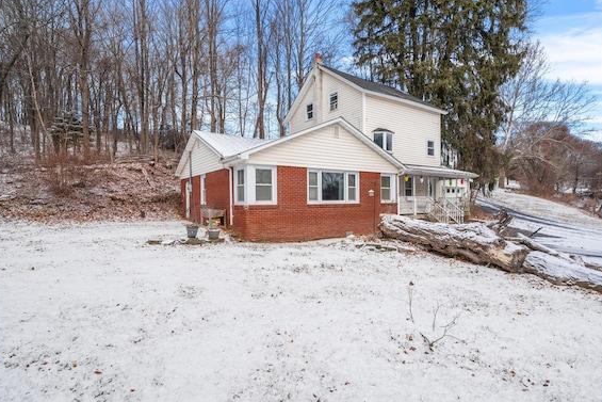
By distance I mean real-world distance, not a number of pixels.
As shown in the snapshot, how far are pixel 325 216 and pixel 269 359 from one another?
8.53 metres

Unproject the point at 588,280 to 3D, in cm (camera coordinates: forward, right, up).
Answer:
(611, 576, -160)

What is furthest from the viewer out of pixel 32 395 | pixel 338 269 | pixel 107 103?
pixel 107 103

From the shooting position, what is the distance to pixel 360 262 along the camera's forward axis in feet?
24.9

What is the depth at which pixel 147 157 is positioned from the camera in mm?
22571

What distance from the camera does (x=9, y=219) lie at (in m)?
13.4

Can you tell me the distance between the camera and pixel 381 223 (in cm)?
1053

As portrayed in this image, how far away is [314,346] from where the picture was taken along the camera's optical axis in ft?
11.8

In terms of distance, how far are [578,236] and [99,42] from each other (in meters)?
30.8

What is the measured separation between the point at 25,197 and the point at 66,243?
8.74 m

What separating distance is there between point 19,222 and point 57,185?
3.41 metres

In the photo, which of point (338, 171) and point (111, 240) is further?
point (338, 171)

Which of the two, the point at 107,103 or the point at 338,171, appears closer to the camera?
the point at 338,171

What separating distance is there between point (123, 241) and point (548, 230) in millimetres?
19874

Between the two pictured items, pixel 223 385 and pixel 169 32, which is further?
pixel 169 32

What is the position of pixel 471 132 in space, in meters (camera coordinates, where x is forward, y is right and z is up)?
(20.36, 11.18, 4.46)

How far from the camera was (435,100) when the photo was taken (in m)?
20.4

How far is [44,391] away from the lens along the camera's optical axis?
2.80 m

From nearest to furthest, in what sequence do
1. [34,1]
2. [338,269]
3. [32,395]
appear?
[32,395]
[338,269]
[34,1]

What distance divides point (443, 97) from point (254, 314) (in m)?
20.5

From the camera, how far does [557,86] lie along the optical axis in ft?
82.1

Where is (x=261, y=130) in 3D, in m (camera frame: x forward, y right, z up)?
(24.47, -3.01, 5.40)

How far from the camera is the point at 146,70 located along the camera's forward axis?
23133mm
